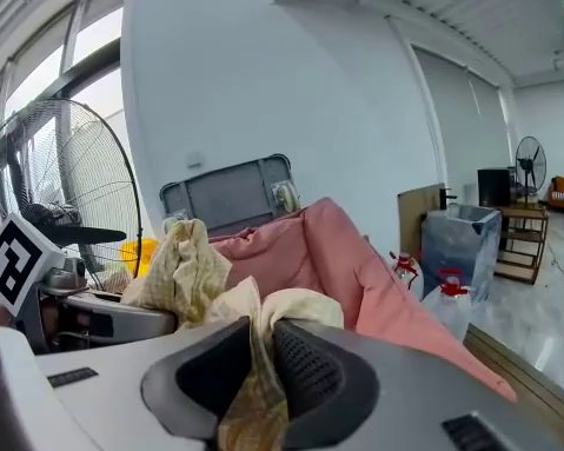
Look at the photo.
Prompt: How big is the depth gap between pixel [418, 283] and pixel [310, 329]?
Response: Estimated 82.1 cm.

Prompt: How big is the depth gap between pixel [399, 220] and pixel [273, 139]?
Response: Estimated 29.7 cm.

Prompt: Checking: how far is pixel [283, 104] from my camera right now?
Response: The camera is 100.5 cm from pixel [283, 104].

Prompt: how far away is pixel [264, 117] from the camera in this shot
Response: 99.5 cm, roughly.

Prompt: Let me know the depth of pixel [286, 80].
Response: Its depth is about 98.2 cm.

